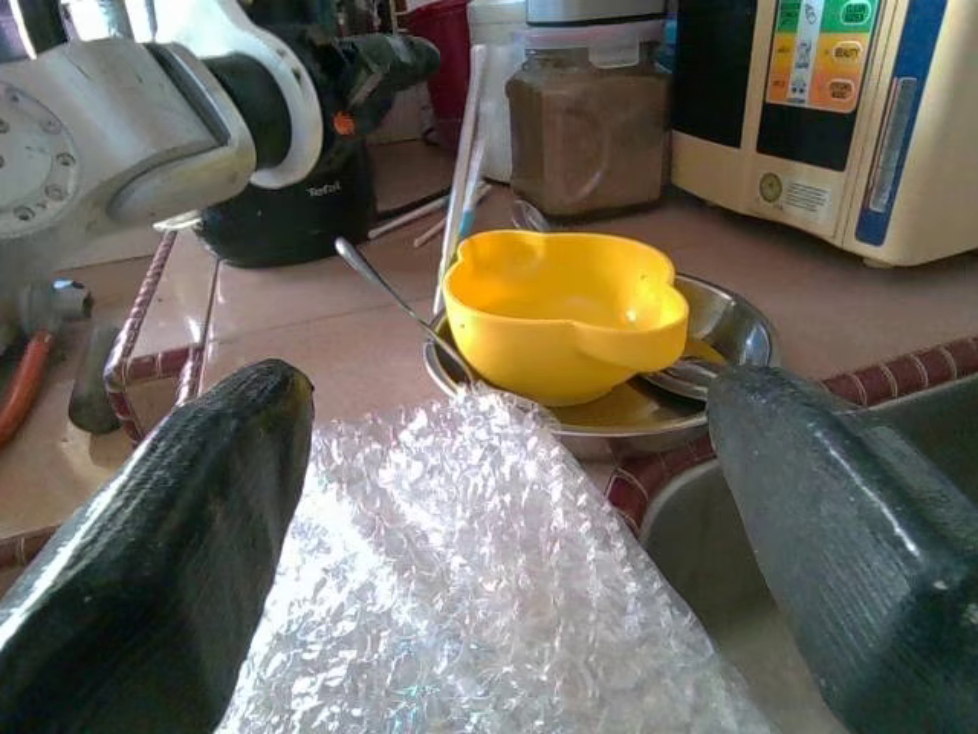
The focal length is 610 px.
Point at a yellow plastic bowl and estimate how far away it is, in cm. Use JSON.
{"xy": [599, 289], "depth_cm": 32.1}
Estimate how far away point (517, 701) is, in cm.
13.5
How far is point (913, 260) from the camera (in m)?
0.342
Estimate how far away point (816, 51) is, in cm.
35.3
